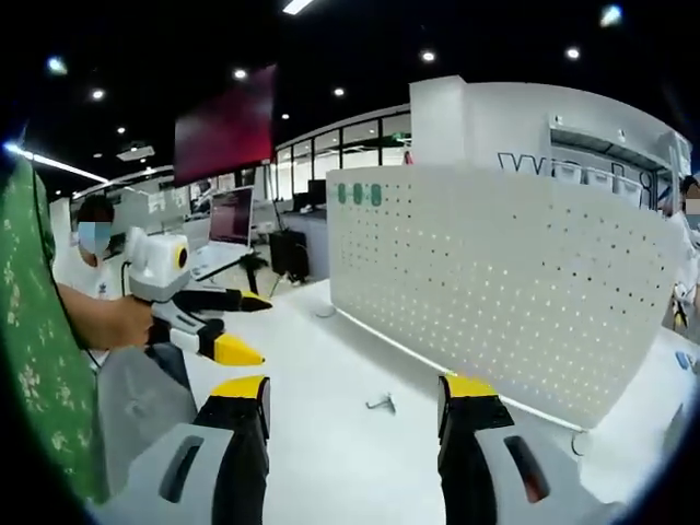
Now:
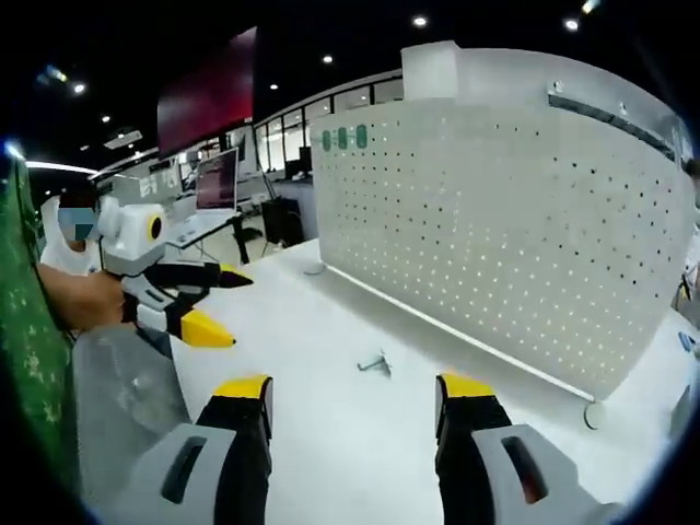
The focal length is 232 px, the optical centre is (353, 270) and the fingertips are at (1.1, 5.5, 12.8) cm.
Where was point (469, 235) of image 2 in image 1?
[471, 282]
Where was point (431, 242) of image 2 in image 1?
[436, 293]
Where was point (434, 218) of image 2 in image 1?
[440, 271]
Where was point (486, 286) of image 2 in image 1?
[485, 323]
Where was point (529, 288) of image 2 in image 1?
[525, 323]
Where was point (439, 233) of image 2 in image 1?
[443, 285]
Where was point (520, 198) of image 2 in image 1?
[517, 250]
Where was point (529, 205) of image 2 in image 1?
[526, 254]
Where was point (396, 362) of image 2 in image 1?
[401, 401]
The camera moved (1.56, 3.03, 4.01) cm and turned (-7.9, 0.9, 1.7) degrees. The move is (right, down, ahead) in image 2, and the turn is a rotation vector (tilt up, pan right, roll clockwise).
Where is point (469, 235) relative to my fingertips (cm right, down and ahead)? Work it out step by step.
Same point in image 1: (471, 282)
Lens distortion: too large to triangulate
Estimated depth ≈ 29.1 cm
Right of the camera ≈ 16.1 cm
Down from the camera ≈ -4.9 cm
From the fingertips = (right, down, depth) - fingertips = (16.1, -4.9, 29.1) - (1.1, 5.5, 12.8) = (15.0, -10.4, 16.3) cm
Between the fingers? no
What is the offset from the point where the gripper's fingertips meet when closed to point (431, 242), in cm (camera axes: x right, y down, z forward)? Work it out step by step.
Same point in image 1: (436, 293)
Lens distortion: too large to triangulate
Estimated depth ≈ 34.4 cm
Right of the camera ≈ 12.1 cm
Down from the camera ≈ -4.5 cm
From the fingertips = (right, down, depth) - fingertips = (12.1, -4.5, 34.4) - (1.1, 5.5, 12.8) = (11.0, -10.0, 21.6) cm
Between the fingers? no
